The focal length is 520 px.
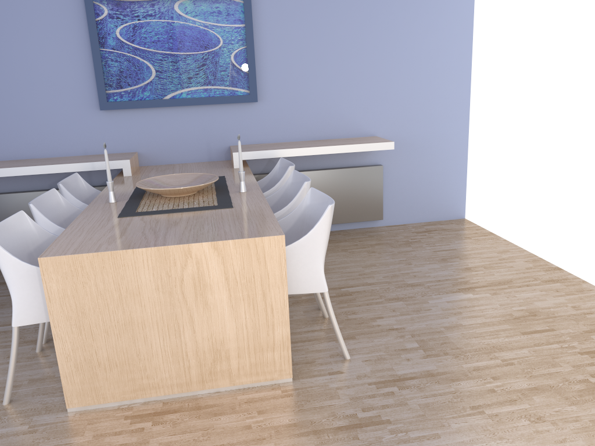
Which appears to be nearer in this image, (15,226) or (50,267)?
(50,267)

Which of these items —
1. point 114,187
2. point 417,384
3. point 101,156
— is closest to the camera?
point 417,384

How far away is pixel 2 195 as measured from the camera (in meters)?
4.11

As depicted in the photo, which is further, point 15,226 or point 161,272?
point 15,226

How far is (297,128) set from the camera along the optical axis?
4448 mm

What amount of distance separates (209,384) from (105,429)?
1.52 feet

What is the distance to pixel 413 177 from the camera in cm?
475

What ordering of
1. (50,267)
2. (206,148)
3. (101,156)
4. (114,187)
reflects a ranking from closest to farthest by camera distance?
1. (50,267)
2. (114,187)
3. (101,156)
4. (206,148)

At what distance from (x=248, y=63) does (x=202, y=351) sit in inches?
104

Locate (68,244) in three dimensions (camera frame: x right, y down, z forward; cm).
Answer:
(-99, 9, 222)

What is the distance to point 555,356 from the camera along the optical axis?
2517 mm

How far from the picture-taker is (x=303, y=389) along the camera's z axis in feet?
7.68

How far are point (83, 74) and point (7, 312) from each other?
1905 mm

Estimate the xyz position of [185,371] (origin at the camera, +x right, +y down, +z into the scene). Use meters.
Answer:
(-0.50, 0.66, 2.30)

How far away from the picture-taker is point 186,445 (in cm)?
201

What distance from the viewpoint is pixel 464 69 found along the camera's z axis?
4.57 metres

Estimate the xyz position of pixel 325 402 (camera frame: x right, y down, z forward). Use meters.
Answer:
(0.12, 0.78, 2.25)

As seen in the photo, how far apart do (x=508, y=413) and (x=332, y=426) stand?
0.73 m

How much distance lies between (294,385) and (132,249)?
3.16 feet

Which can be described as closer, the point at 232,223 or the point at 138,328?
the point at 138,328

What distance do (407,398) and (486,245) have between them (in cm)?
226

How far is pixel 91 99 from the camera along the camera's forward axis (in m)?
4.11

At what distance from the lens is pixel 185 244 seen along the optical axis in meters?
2.15
